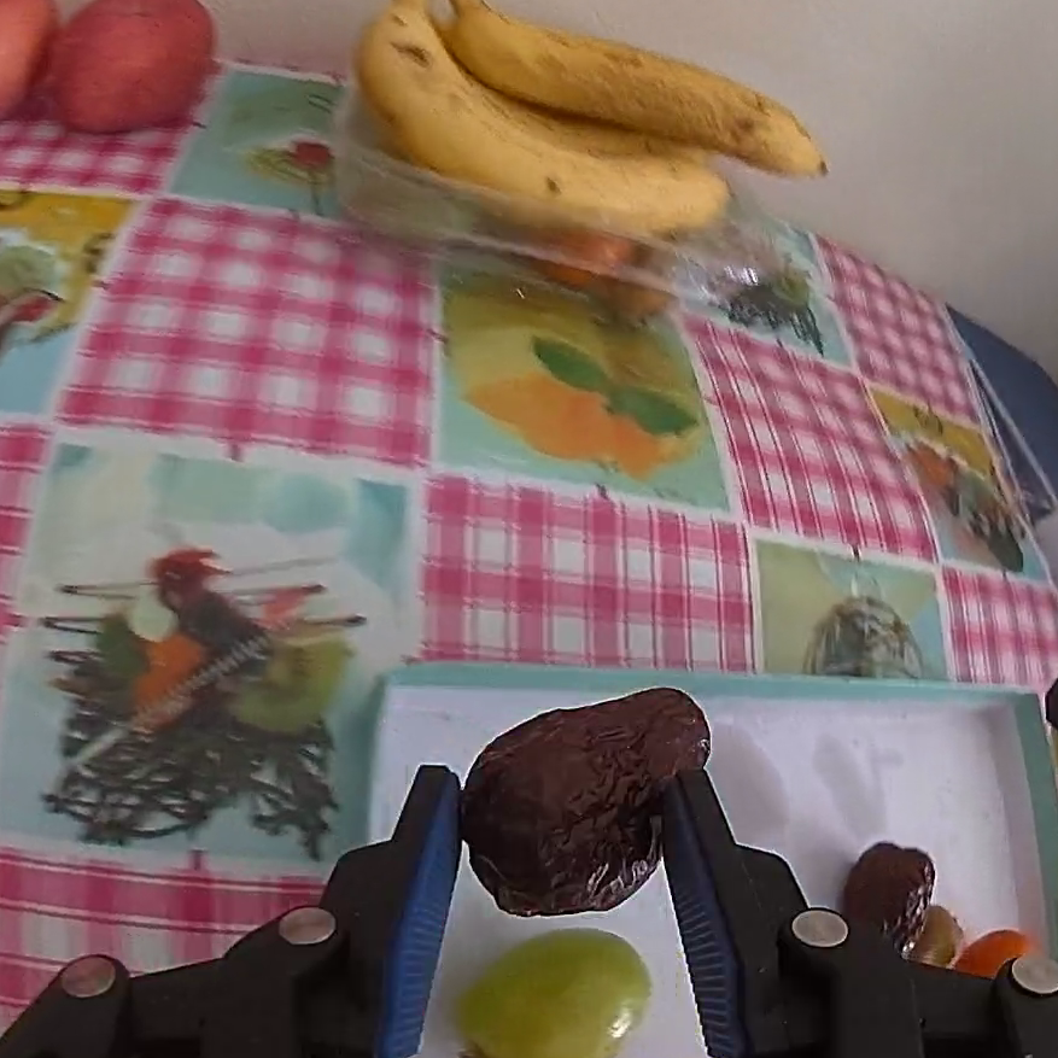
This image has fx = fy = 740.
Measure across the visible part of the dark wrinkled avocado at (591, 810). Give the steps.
Physical size ≈ 3.3 cm
Endpoints: (569, 708), (613, 906)
Apparent size = √((613 − 569)² + (906 − 708)²) = 203 px
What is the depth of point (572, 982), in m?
0.149
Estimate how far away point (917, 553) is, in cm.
30.7
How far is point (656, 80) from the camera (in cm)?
23.4
